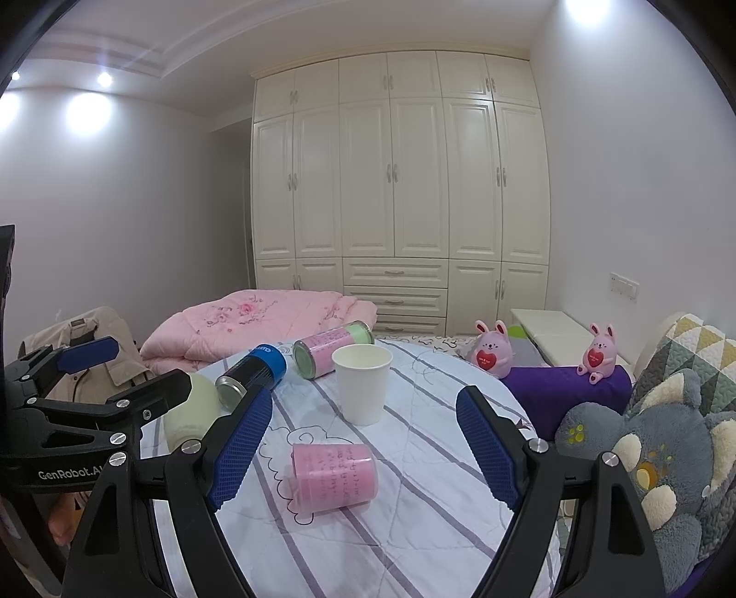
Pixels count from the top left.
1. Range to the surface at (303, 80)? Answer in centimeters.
174.2 cm.
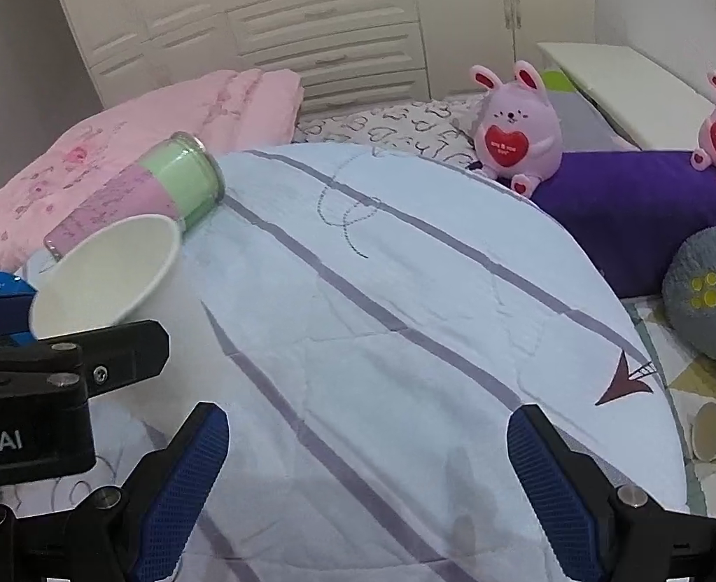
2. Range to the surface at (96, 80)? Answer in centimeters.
169.9 cm.
